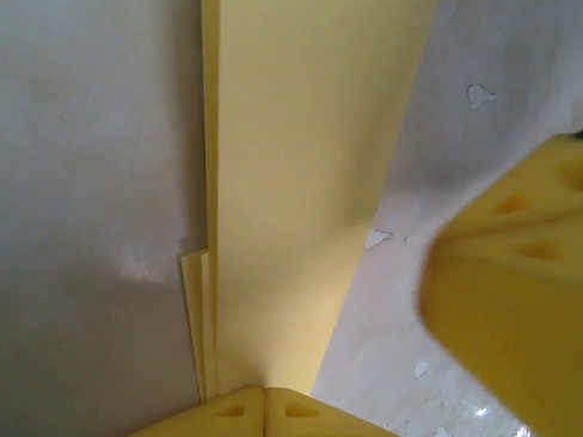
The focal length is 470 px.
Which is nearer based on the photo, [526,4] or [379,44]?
[379,44]

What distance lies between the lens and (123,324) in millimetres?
68

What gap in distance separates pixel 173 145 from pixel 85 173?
0.045ft

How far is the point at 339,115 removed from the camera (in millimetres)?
91

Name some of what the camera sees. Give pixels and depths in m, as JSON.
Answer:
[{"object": "yellow paper", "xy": [304, 152], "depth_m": 0.086}]

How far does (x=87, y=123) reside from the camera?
0.193ft

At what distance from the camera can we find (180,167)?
70mm

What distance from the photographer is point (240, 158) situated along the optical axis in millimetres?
75

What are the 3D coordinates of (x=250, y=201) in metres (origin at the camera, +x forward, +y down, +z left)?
(0.079, -0.003, 0.007)

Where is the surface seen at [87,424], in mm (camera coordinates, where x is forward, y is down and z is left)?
(67, 31, 31)

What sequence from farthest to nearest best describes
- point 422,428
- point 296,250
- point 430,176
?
point 422,428, point 430,176, point 296,250

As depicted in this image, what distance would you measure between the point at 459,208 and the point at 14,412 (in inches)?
4.62

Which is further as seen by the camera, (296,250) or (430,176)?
(430,176)

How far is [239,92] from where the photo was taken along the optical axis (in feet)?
0.236

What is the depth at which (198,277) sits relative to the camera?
0.246 ft

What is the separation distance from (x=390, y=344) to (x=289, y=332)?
0.042 metres

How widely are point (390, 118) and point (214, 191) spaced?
0.048 m

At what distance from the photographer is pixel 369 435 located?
7.1 centimetres
